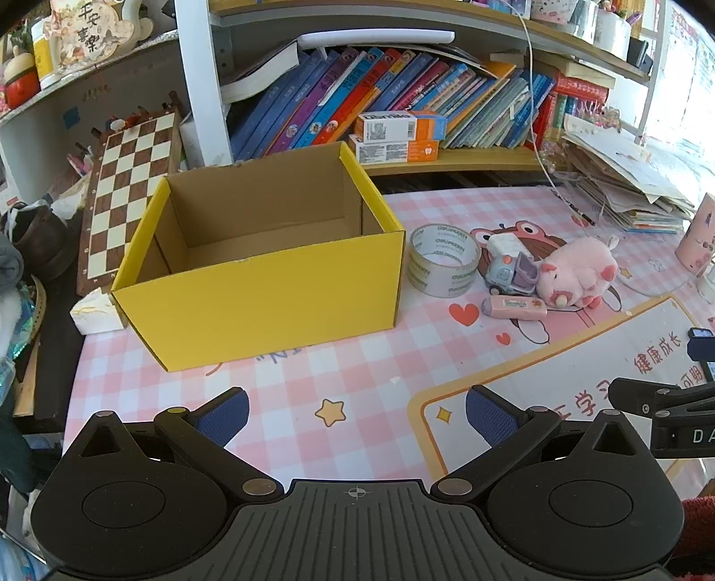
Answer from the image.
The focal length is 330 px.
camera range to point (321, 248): 23.6 cm
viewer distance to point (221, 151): 39.0 cm
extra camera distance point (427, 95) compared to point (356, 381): 18.5 cm
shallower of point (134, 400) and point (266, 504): Point (266, 504)
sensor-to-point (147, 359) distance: 30.2 cm
